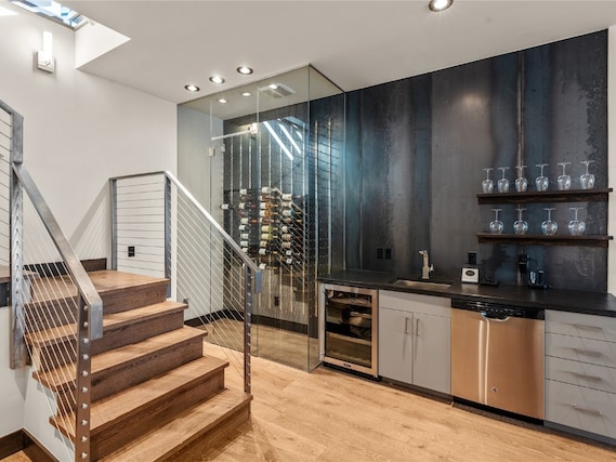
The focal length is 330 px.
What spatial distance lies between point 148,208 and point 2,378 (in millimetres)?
2136

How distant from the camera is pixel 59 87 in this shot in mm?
3201

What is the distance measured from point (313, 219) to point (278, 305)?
1.04 meters

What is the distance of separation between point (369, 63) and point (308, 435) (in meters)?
3.16

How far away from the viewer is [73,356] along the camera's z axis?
7.17 ft

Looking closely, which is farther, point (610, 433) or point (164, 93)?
point (164, 93)

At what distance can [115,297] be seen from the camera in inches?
100

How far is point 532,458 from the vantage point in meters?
1.96

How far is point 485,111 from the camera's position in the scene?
2923 mm

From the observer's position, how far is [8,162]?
286cm

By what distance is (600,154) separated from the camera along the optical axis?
244cm

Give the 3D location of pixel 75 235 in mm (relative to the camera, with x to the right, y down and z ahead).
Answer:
(-2315, 42, 3366)

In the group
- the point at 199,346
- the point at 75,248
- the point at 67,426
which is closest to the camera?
the point at 67,426

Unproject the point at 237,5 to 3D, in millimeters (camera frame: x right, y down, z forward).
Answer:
(-479, -1547, 2263)

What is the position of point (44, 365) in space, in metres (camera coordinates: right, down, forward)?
(-1.56, 0.80, 2.02)

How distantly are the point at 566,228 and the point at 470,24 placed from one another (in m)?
1.79

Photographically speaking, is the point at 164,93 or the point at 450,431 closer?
the point at 450,431

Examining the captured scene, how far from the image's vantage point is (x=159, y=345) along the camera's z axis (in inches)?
94.3

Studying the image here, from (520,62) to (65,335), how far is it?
4.04m

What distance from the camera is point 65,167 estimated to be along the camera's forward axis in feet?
10.7

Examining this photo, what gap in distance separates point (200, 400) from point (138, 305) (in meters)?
0.92

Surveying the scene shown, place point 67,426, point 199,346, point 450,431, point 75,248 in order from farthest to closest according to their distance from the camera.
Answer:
point 75,248 → point 199,346 → point 450,431 → point 67,426
